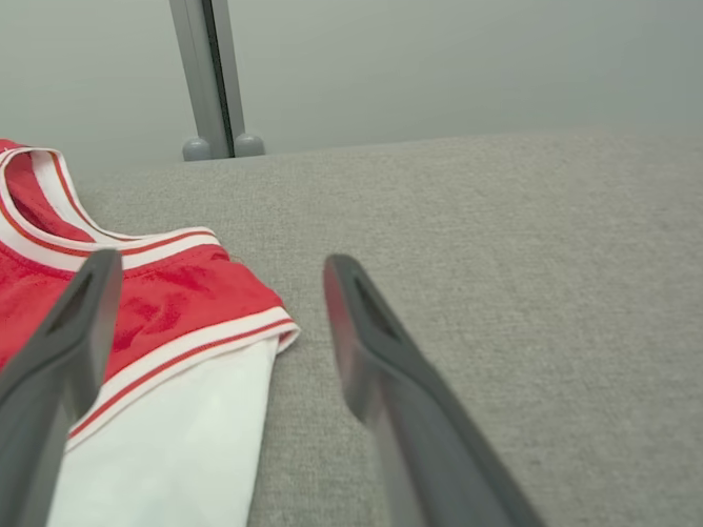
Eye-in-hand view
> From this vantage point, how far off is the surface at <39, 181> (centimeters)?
I'd say 27.8 cm.
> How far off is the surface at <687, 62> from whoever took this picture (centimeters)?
The camera is 63.9 cm from the surface at <687, 62>.
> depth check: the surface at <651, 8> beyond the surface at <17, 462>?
yes
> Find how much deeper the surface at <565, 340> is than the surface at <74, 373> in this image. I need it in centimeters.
Looks like 16.0 cm.
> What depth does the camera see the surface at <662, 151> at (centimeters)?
36.2 cm, roughly.
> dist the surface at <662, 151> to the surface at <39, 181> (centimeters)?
Around 38.4 cm.
